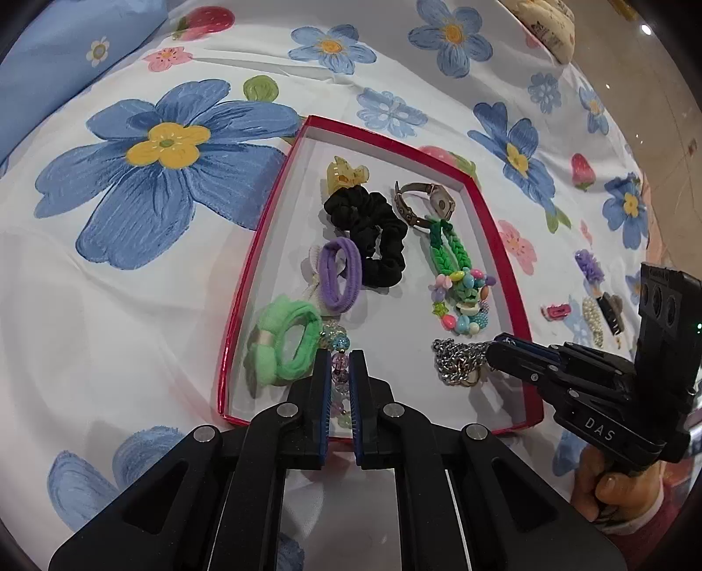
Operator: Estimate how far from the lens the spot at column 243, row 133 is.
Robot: 22.1 cm
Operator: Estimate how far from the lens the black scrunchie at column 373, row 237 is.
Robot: 18.1 cm
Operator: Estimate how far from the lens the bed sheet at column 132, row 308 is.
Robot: 11.7 cm
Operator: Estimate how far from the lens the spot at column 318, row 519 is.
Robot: 9.8 cm
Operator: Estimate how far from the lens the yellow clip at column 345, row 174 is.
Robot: 20.7 cm
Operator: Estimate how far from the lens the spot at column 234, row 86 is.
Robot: 25.3 cm
